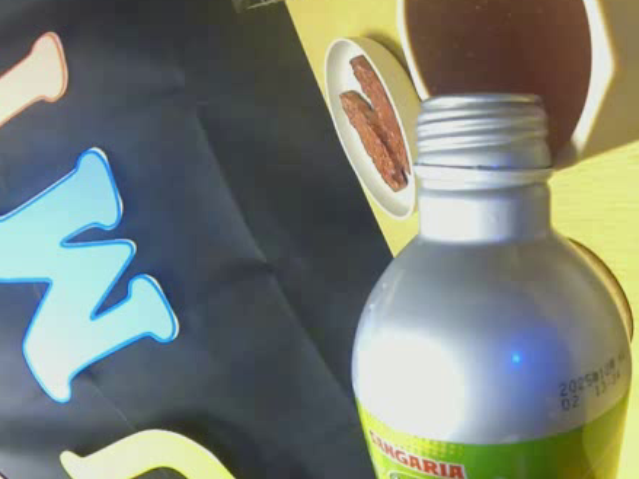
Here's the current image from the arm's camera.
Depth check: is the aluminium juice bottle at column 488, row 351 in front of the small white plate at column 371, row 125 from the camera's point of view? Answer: Yes
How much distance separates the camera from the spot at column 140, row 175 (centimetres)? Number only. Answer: 74.6
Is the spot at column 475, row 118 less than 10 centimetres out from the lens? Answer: Yes
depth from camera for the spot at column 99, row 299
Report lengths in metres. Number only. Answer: 0.729
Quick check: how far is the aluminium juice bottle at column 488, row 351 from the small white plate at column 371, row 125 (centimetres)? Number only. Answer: 41.9
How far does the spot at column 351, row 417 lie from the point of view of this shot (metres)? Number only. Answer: 0.728
